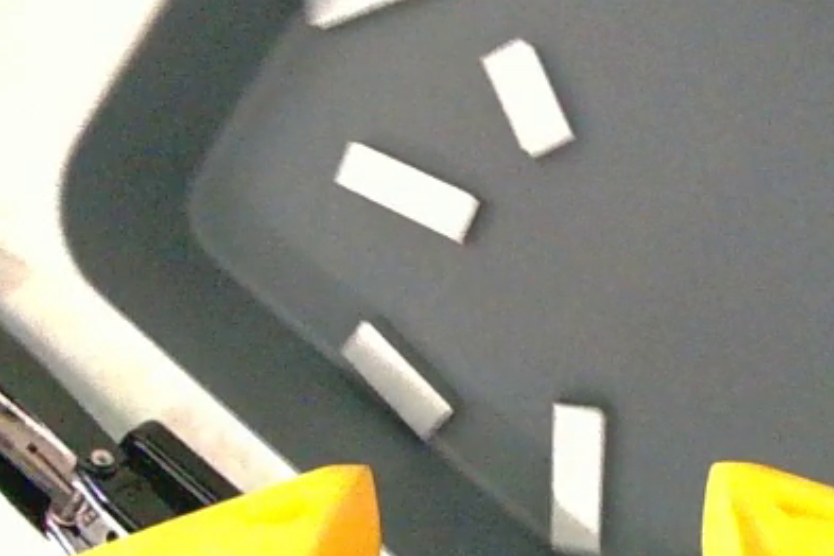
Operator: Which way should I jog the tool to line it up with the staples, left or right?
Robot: Left
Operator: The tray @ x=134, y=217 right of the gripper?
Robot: No
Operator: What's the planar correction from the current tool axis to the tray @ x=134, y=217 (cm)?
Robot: Left by 10.5 centimeters / down by 2.9 centimeters
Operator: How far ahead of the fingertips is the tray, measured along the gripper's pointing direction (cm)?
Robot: 12.5 centimeters
